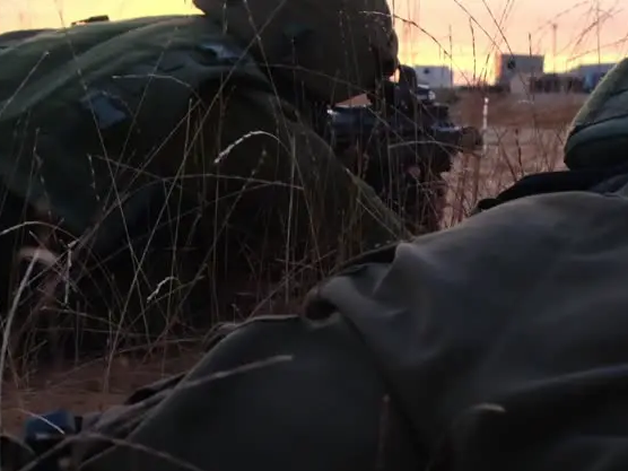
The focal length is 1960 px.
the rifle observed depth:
233 centimetres
